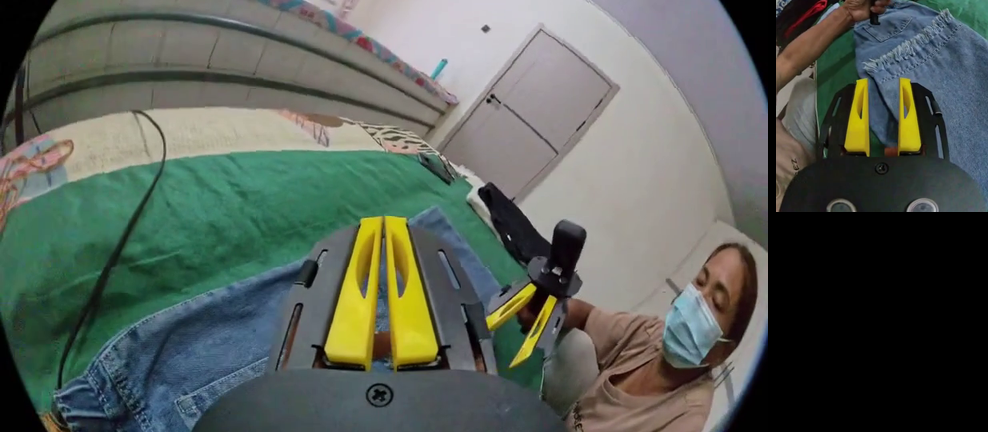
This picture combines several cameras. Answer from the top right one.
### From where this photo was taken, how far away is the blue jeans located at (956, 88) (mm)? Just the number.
209

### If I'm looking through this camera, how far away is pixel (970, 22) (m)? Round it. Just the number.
0.22

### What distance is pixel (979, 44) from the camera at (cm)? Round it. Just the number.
19

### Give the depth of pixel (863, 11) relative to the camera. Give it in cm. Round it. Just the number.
21

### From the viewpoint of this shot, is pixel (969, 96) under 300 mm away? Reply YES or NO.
YES.

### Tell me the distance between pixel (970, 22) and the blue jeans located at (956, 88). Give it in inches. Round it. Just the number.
10

